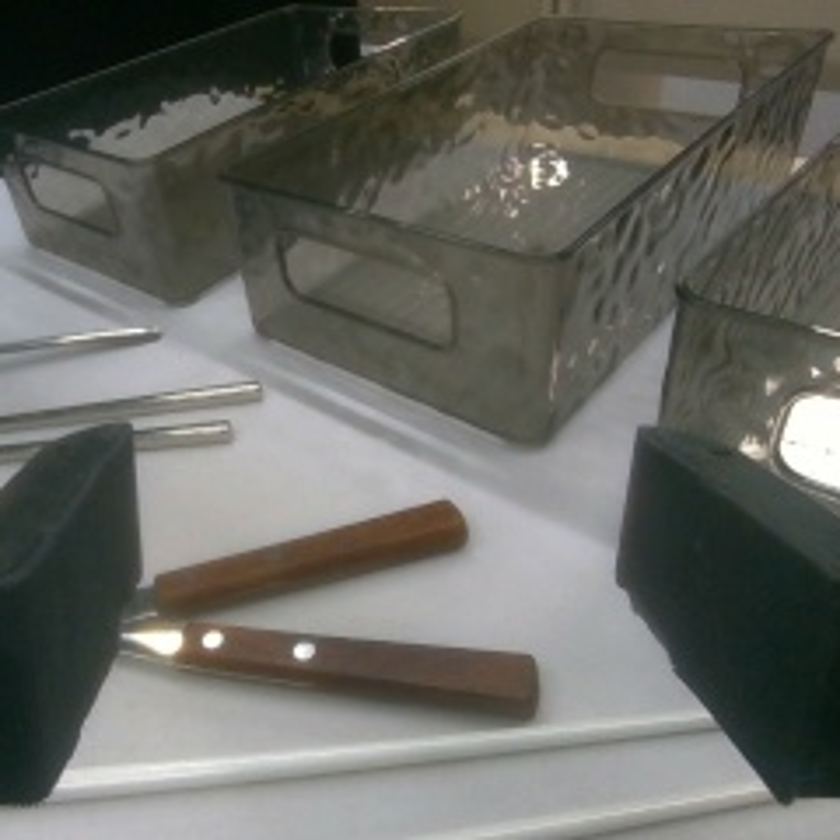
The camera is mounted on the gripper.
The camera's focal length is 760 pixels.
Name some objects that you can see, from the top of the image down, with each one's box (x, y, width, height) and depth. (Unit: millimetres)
1. transparent gray plastic bin: [224, 18, 606, 423], 282 mm
2. wooden handle knife: [122, 620, 417, 101], 192 mm
3. white chopstick: [46, 710, 672, 92], 193 mm

